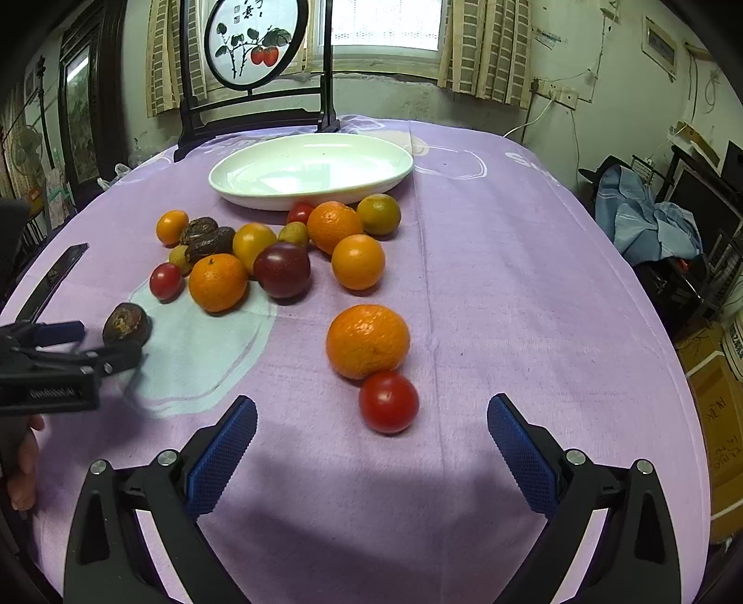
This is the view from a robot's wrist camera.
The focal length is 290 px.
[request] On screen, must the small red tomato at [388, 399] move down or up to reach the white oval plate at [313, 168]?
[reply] Up
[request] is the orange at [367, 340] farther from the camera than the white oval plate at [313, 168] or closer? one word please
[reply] Closer
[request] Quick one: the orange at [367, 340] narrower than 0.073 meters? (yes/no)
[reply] Yes
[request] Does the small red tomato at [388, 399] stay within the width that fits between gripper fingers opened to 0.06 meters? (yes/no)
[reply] Yes
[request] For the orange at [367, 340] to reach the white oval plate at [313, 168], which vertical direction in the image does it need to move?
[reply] Up
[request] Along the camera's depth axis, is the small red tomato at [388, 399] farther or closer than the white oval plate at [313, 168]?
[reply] Closer
